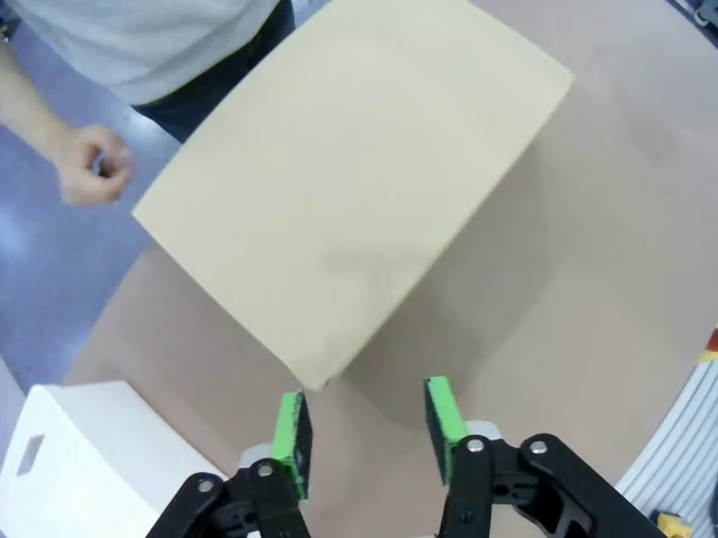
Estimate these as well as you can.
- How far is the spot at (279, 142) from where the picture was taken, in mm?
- Estimated at 299mm.
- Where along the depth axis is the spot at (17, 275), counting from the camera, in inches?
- Around 59.2in.
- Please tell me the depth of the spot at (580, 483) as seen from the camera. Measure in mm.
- 78mm, roughly.
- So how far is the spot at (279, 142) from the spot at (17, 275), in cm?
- Straight line: 202.8cm.
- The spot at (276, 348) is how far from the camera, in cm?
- 28.6cm.
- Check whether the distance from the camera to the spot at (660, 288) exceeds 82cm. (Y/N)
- N
